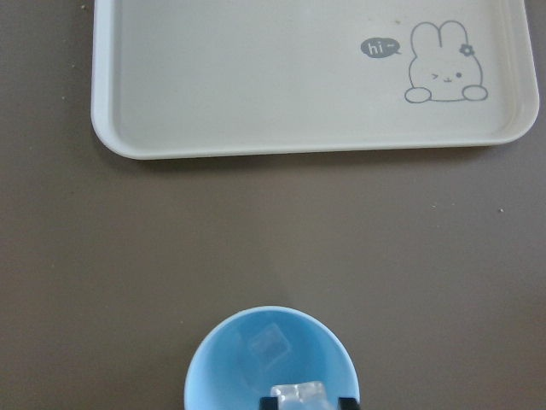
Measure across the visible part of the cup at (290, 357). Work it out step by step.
Physical size: about 7.0 cm
Endpoints: (193, 357), (350, 357)
Size in the image = 350 - 193 = 157 px
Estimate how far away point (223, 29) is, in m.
0.288
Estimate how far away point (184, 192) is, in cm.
27.1
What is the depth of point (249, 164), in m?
0.274
